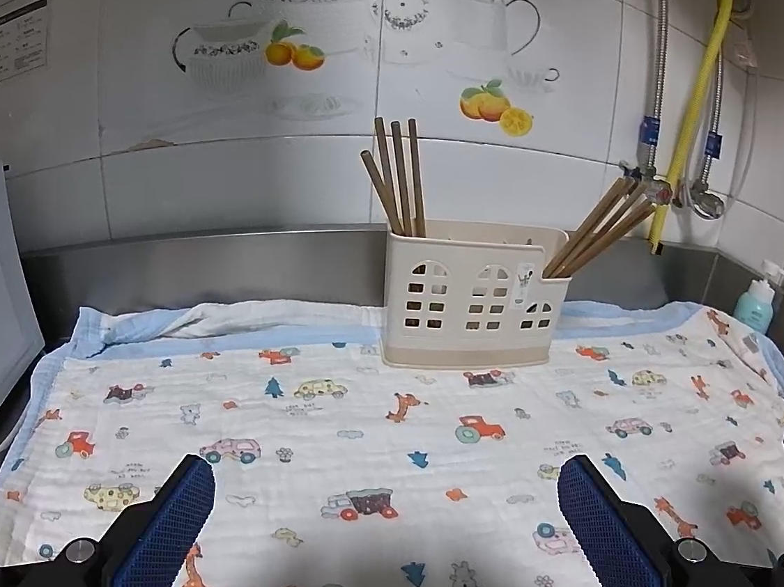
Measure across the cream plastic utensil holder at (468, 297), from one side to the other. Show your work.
Physical span ~ 15.6 cm
Edges: (472, 368), (480, 223)
Span in the image = sqrt((480 - 472)**2 + (368 - 223)**2) = 145 px
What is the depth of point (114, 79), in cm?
35.1
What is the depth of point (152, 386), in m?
0.392
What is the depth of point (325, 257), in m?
0.492
